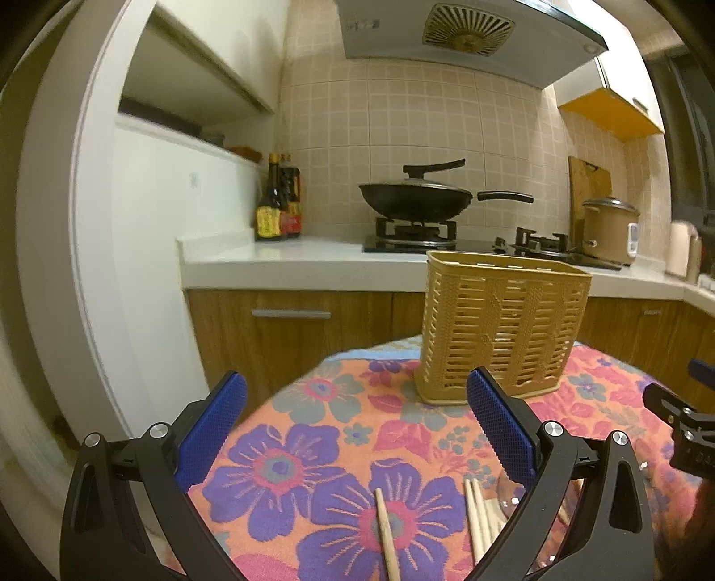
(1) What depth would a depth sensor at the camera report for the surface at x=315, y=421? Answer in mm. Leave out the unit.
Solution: 234
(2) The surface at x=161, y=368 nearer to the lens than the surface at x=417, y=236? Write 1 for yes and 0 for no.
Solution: 1
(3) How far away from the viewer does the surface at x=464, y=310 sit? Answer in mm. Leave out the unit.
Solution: 226
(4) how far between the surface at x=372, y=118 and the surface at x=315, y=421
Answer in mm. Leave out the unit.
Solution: 1016
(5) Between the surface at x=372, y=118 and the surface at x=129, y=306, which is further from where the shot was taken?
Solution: surface at x=372, y=118
